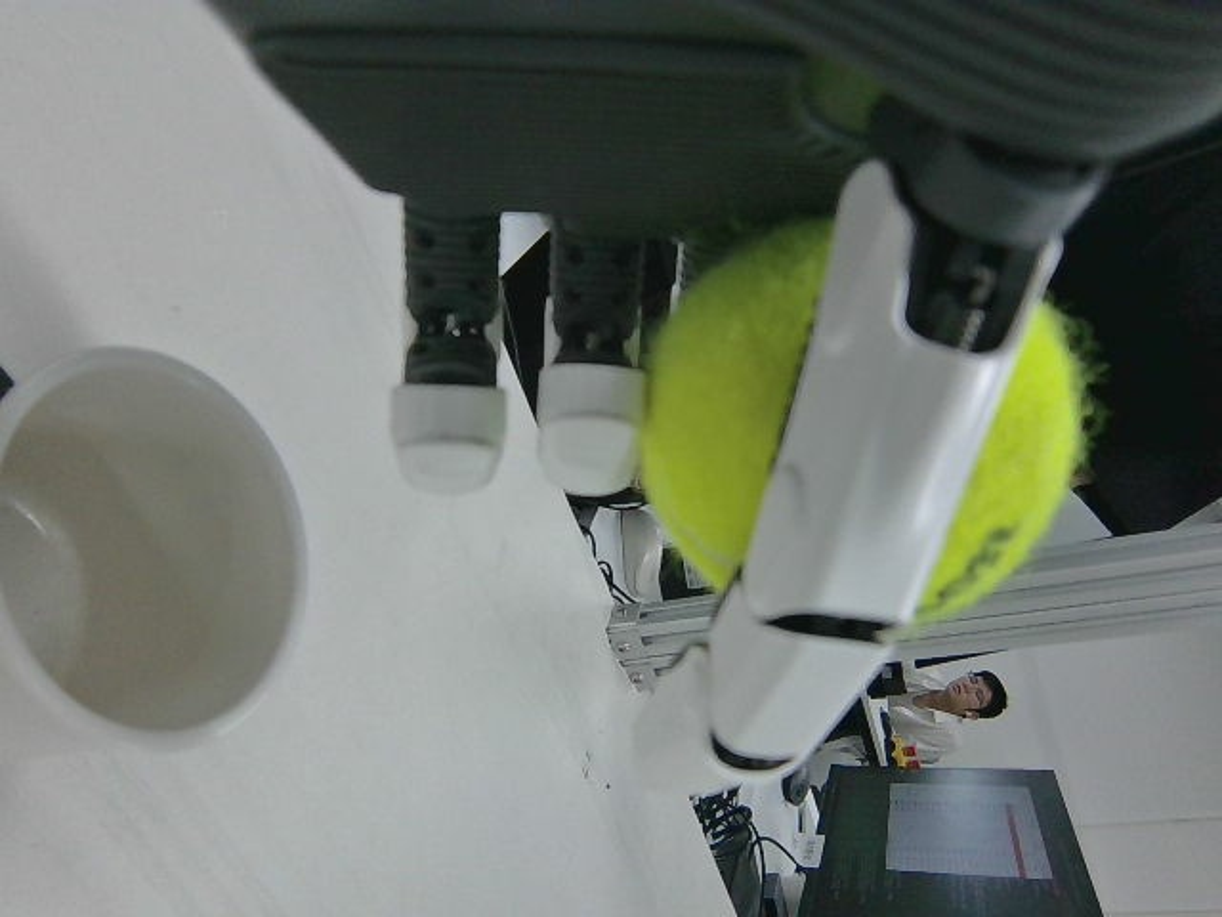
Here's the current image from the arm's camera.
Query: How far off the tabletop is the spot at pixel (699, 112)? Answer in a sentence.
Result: Its height is 0.252 meters.
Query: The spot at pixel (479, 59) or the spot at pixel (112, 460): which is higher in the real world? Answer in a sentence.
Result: It's the spot at pixel (479, 59).
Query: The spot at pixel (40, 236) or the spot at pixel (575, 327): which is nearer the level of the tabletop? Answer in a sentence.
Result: The spot at pixel (40, 236) is lower.
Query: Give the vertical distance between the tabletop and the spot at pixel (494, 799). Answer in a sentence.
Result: It's 0.000 meters up.
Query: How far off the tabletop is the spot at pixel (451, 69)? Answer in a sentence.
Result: Its height is 0.234 meters.
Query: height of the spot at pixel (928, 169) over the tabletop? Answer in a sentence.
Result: Its height is 0.270 meters.
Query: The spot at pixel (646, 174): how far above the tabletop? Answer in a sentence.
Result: Its height is 0.244 meters.
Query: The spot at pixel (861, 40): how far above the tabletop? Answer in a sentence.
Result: It's 0.267 meters up.
